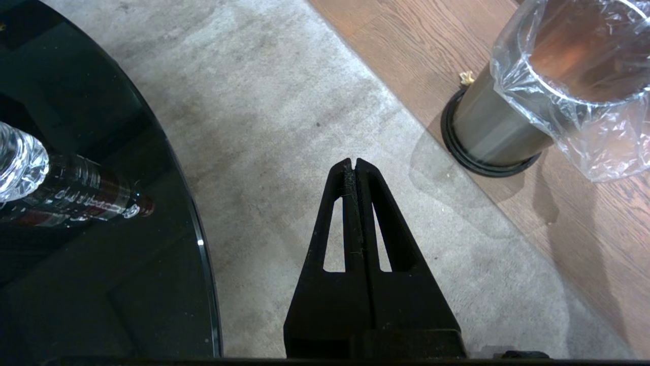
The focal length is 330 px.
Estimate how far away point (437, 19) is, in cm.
85.2
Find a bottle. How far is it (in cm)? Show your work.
Pixel: (23, 154)
Endpoints: (24, 132), (24, 196)
Apparent size = 196 − 132 = 64 px
Actual size ≈ 5.7 cm
Depth = focal length × actual size / apparent size = 330 × 5.7 / 64 = 29.4 cm
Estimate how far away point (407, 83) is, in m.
0.807
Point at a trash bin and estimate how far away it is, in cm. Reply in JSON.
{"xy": [556, 93], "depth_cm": 44.6}
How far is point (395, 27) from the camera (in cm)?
84.7
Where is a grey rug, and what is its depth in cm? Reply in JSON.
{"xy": [271, 104], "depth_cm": 80.1}
